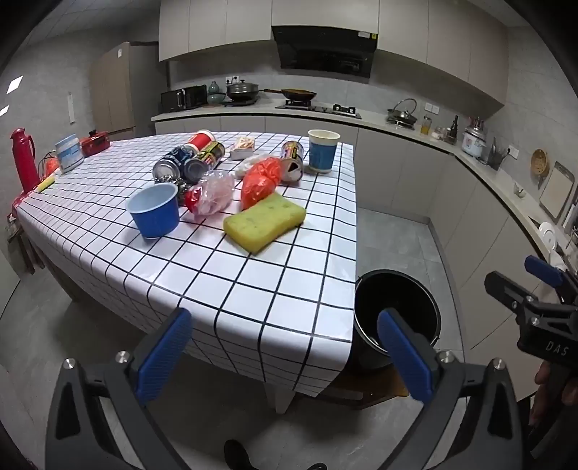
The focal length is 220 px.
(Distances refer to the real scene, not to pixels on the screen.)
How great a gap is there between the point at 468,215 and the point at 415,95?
133.9cm

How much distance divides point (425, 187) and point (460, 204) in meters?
0.448

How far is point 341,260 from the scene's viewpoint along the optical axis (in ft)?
0.882

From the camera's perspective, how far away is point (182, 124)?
1.822m

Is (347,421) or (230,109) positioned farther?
(230,109)

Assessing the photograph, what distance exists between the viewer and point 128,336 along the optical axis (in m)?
0.983

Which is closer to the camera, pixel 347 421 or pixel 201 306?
pixel 201 306

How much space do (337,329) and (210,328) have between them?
0.410ft

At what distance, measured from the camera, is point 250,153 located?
49.6cm

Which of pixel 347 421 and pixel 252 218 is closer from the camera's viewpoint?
pixel 252 218

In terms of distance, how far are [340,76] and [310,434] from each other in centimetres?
269.3

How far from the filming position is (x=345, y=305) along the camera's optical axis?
0.220 meters

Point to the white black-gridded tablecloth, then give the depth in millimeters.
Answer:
(282, 275), 247 millimeters

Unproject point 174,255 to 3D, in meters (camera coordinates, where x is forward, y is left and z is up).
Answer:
(0.260, 0.139, -0.011)

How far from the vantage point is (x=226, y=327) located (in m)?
0.199

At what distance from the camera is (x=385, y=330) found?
0.307ft

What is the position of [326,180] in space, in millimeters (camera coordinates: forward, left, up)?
(434, -89, 135)

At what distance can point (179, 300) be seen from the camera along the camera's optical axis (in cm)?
21.3

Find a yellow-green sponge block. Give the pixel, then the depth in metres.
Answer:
(264, 221), 0.285 metres
